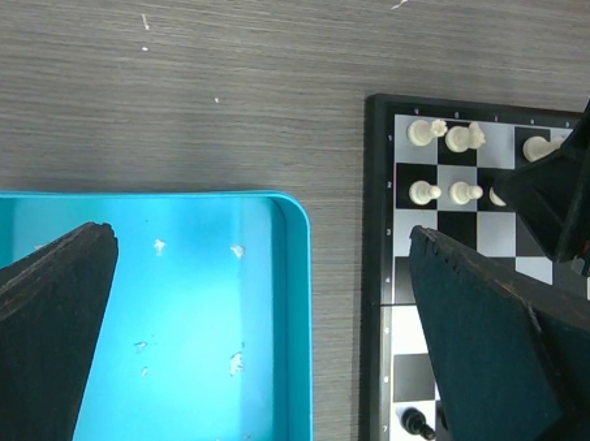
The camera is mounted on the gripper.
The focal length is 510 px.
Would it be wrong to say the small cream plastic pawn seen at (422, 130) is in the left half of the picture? yes
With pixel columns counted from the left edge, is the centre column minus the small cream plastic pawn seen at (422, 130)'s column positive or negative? negative
